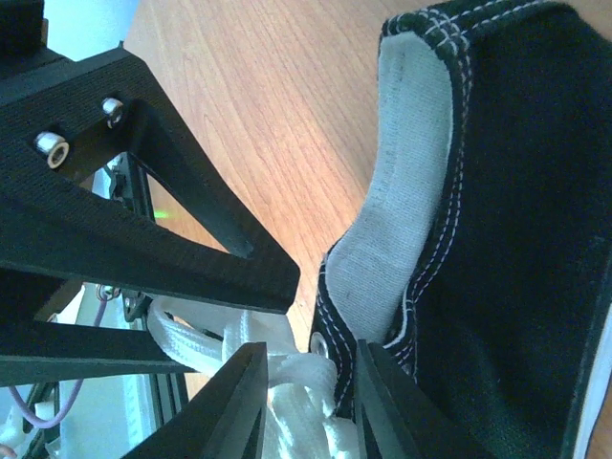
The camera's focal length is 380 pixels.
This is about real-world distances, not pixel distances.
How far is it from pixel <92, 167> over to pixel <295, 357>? Approximately 7.0 cm.
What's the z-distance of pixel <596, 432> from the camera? 10.4 cm or so.
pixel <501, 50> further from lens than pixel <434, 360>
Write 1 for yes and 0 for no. 0
